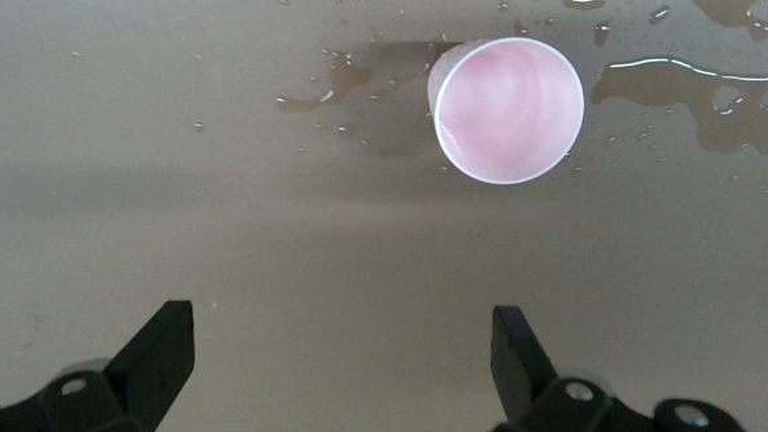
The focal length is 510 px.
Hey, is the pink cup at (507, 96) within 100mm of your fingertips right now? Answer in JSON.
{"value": false}

